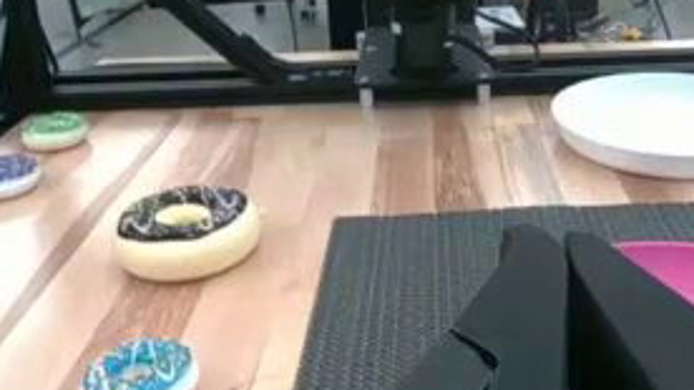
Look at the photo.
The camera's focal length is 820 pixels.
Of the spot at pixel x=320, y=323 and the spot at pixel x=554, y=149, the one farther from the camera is the spot at pixel x=554, y=149.
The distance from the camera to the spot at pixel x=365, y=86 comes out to 73.4 cm.
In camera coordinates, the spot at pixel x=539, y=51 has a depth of 80.0 cm.
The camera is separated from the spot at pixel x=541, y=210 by 52.8 cm.
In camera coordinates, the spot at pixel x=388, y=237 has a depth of 51.3 cm.
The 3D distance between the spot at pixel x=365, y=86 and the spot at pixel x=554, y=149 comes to 19.4 cm.
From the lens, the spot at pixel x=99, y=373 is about 38.8 cm away.
